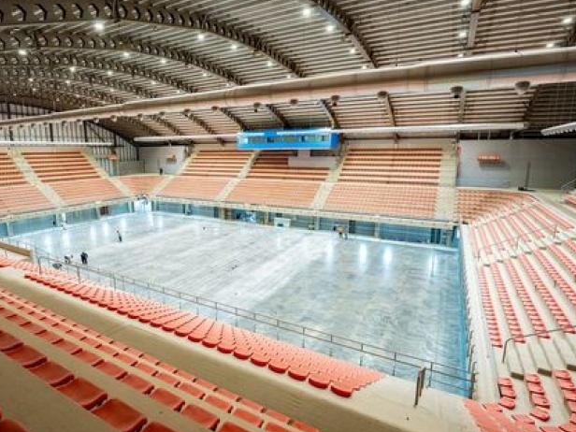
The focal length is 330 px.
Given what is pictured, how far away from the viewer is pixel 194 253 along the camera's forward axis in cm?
1860

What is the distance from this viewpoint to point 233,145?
34.5 meters

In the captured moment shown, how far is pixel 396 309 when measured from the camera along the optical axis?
13.0 meters

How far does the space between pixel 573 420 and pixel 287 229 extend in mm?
20322

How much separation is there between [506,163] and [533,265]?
13.9 m

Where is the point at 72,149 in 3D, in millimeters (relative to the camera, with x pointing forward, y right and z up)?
(31843, -22355, 6908)

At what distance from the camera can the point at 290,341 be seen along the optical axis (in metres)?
10.6

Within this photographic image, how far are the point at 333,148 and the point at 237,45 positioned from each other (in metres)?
13.8

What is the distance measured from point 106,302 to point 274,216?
62.9ft

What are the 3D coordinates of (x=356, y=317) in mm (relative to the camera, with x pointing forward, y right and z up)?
(12179, 2280, -3526)

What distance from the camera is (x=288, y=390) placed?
5.27m

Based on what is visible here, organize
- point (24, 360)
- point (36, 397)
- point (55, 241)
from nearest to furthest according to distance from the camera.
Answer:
point (36, 397) → point (24, 360) → point (55, 241)

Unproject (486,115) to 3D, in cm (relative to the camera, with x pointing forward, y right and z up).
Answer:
(2147, 1157, 601)

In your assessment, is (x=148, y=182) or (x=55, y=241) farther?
(x=148, y=182)

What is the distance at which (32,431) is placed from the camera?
196 centimetres

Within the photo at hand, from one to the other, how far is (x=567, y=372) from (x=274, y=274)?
415 inches

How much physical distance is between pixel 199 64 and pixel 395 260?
48.4 ft

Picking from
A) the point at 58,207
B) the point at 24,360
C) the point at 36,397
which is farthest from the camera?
the point at 58,207

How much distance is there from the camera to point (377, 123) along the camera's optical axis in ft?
81.1

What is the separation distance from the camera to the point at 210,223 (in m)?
27.3

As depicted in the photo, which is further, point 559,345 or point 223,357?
point 559,345

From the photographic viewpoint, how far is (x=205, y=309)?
39.8ft
